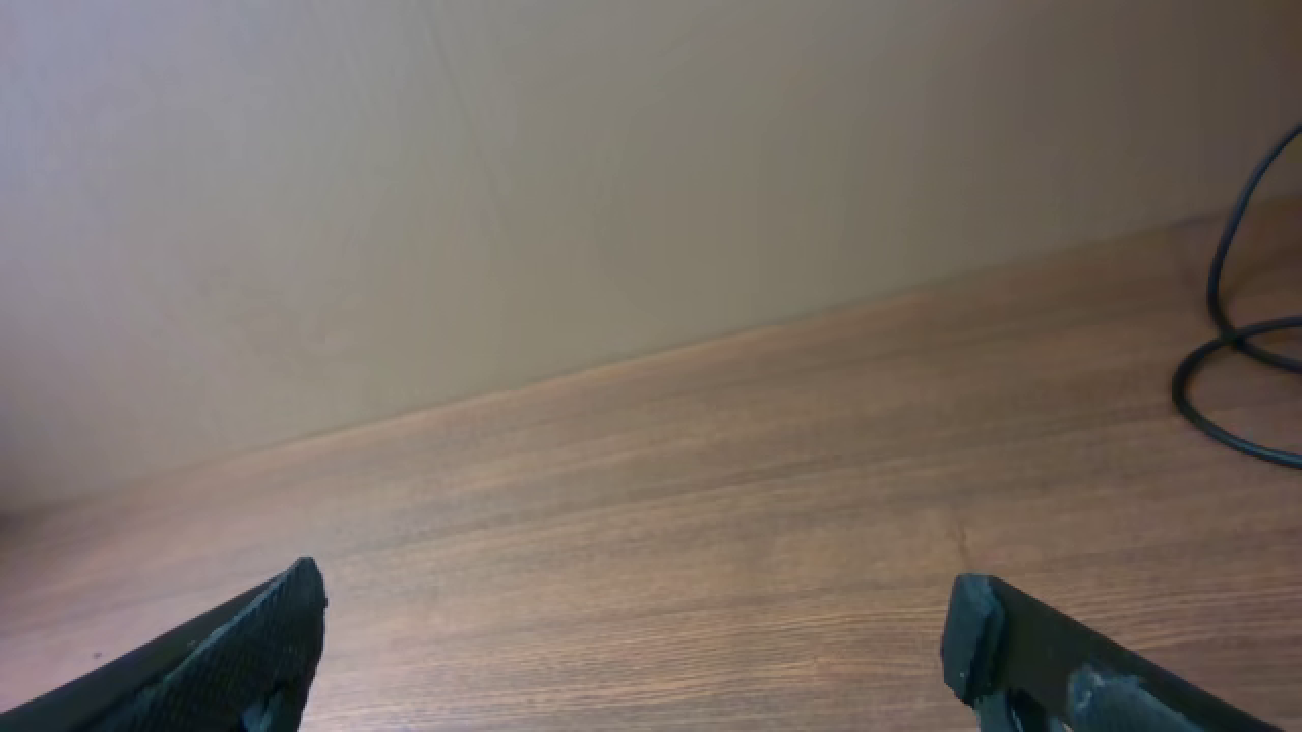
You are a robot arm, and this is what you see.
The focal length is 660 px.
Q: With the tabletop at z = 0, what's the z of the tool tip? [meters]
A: 0.188 m
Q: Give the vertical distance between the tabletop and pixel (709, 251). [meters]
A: 0.081 m
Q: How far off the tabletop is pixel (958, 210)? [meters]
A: 0.056 m
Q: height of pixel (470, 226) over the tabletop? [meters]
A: 0.167 m
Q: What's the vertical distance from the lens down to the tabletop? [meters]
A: 0.256 m
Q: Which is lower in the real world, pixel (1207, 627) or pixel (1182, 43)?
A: Pixel (1207, 627)
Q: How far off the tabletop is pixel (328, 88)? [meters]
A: 0.317 m
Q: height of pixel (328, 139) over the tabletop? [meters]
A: 0.279 m
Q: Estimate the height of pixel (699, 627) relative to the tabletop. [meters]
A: 0.000 m
